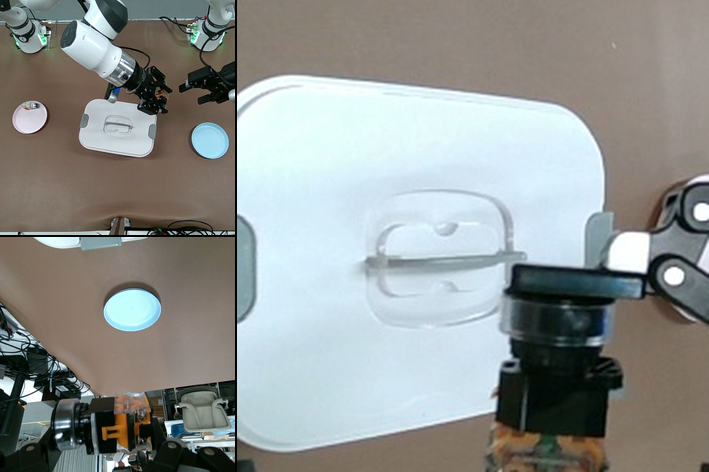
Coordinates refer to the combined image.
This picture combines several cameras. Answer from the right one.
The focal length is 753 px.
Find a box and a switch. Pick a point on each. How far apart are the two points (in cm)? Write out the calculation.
Box: at (323, 331), depth ≈ 47.9 cm
Switch: at (554, 455), depth ≈ 23.9 cm
Gap across the image ≈ 13.8 cm
Depth gap = 47.9 - 23.9 = 24.0 cm
Distance = √(gap across the image² + depth gap²) = √(13.8² + 24.0²) = 27.7 cm
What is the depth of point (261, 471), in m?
0.61
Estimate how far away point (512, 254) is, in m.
0.57
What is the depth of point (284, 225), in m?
0.46
